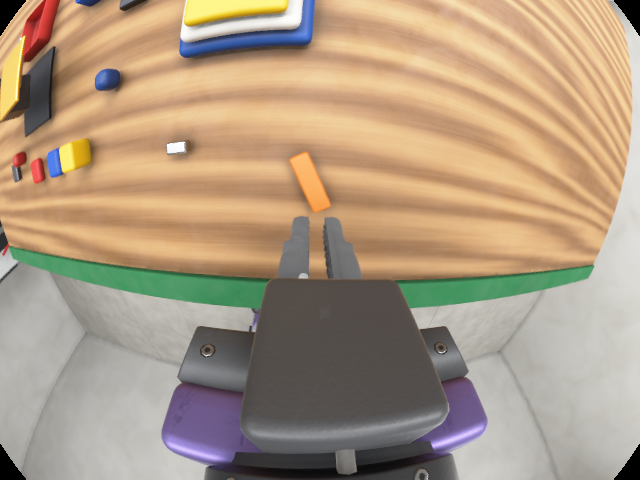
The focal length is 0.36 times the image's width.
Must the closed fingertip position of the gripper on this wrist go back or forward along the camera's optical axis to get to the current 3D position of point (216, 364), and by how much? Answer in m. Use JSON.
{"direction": "back", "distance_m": 0.119}

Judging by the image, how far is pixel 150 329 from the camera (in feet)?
4.85

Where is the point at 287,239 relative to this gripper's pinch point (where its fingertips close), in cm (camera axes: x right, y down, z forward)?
(-3.4, 0.9, 9.0)

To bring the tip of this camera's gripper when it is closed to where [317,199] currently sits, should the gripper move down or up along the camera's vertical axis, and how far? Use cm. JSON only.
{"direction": "up", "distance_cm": 3.1}

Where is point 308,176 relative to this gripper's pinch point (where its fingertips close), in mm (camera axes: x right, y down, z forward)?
(-8, -52, 46)

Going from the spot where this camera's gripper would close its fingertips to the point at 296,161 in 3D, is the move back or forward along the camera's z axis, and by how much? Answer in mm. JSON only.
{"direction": "forward", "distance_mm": 38}

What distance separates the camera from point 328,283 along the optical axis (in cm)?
4.9

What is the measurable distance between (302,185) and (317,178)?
16 mm

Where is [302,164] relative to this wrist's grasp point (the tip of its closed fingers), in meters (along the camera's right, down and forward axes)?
(-0.014, -0.062, 0.040)

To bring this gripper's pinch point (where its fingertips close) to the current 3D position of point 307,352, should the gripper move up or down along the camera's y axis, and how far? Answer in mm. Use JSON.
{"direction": "down", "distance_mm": 27}

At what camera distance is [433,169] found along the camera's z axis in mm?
222

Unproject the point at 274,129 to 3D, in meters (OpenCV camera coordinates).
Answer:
(-0.044, -0.106, 0.199)

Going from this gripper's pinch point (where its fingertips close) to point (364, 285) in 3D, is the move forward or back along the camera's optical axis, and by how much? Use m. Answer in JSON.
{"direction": "back", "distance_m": 0.119}

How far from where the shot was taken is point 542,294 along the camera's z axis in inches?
57.64

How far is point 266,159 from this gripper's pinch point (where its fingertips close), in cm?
9.8

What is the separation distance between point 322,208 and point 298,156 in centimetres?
5.8

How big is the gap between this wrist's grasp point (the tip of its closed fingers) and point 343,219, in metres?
0.09

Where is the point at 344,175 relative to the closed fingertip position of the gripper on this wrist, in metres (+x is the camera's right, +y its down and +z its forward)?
(0.028, -0.056, 0.056)

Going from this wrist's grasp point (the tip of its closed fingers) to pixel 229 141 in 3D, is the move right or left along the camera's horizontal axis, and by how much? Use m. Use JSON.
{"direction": "left", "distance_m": 0.088}
